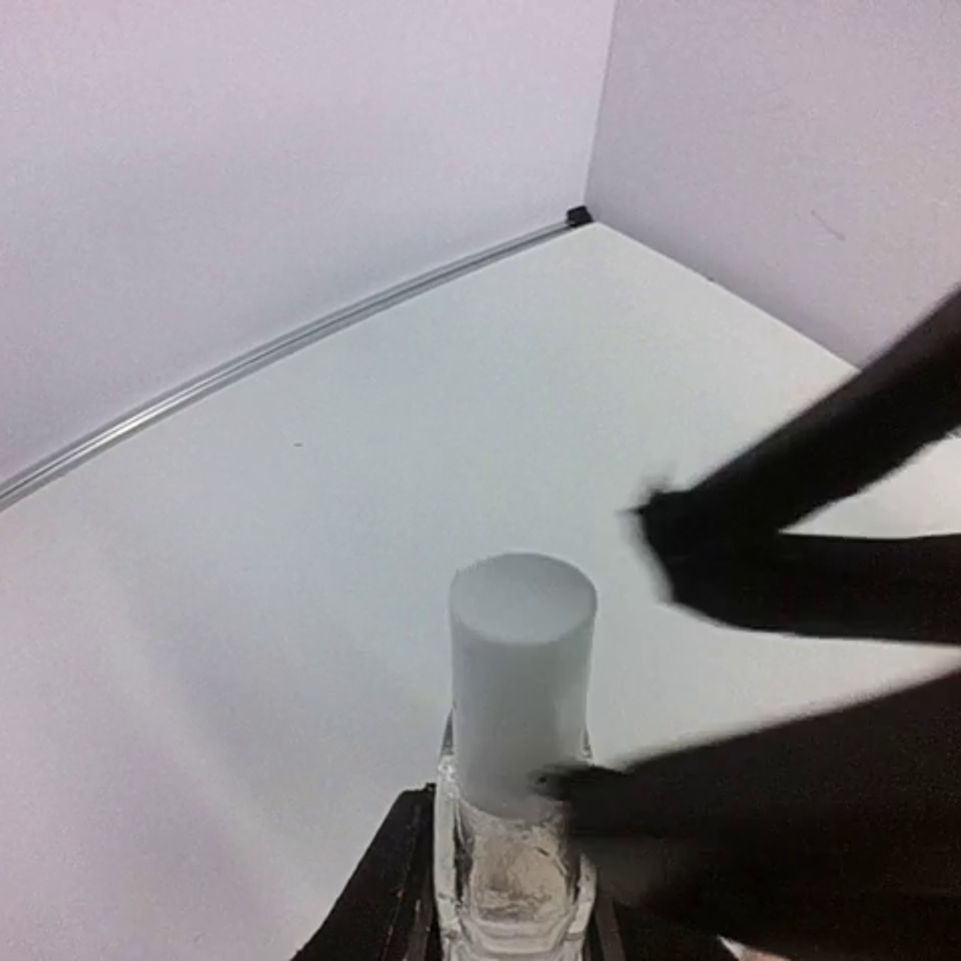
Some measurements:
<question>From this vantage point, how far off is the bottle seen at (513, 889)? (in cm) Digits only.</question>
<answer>7.0</answer>
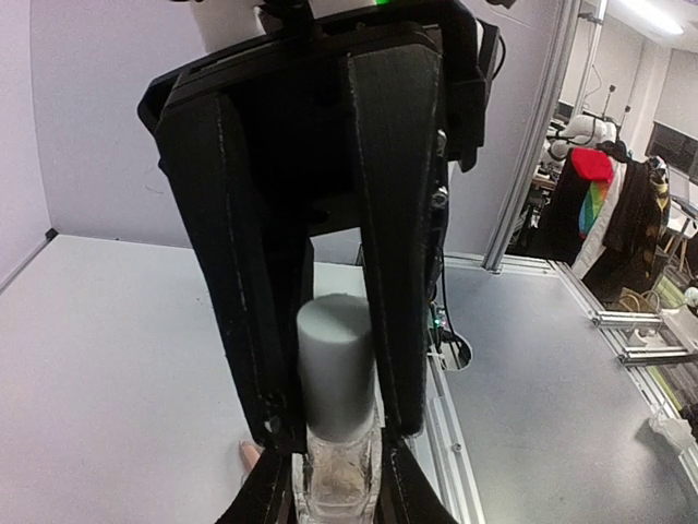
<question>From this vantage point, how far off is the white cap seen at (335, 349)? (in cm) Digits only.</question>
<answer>6.7</answer>
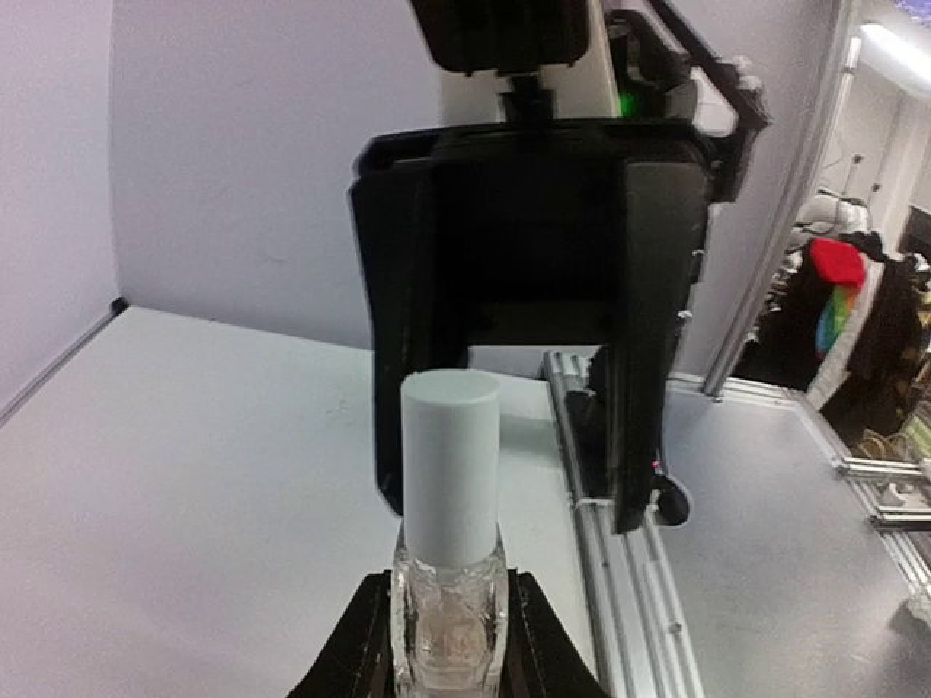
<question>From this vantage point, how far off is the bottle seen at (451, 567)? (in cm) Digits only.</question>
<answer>7.2</answer>
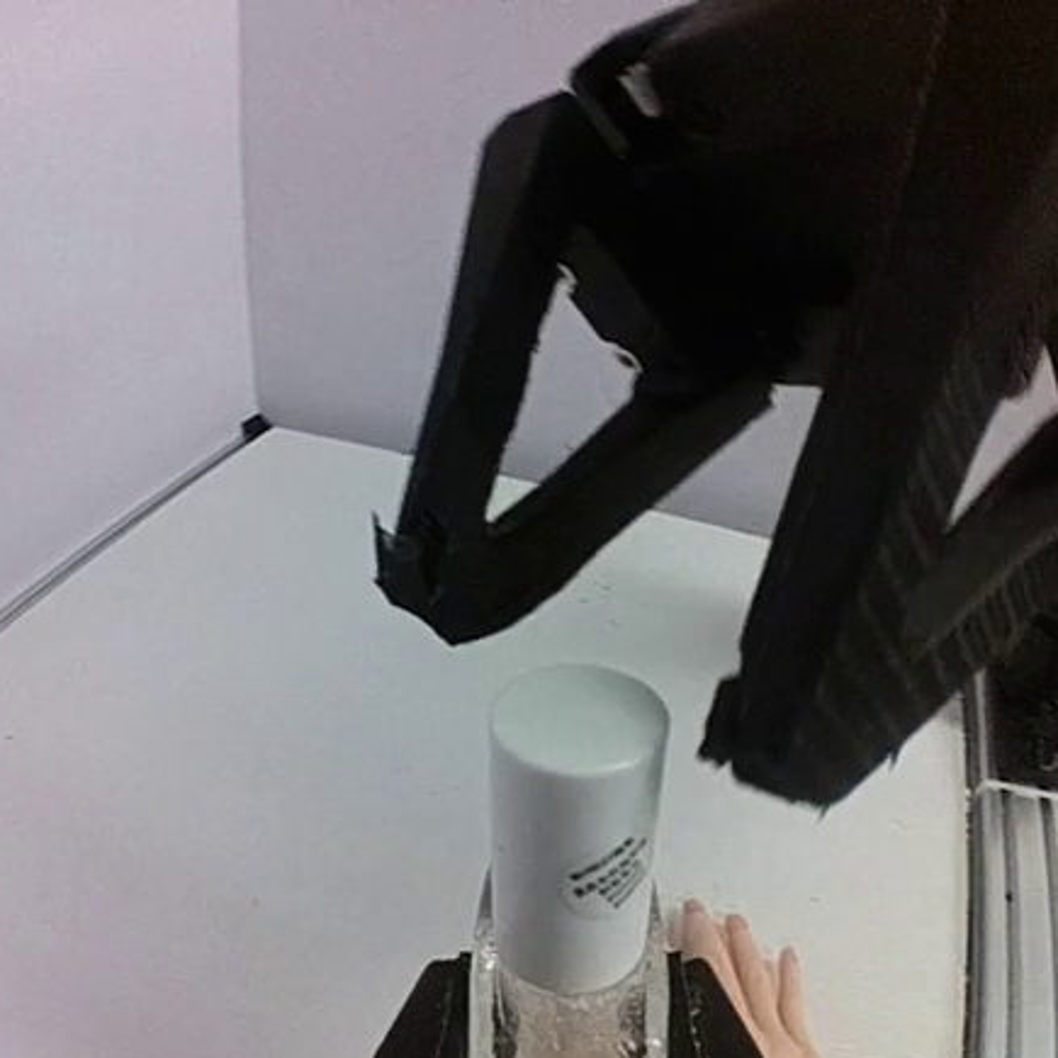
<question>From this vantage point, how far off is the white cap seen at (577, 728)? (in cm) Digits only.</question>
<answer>6.8</answer>
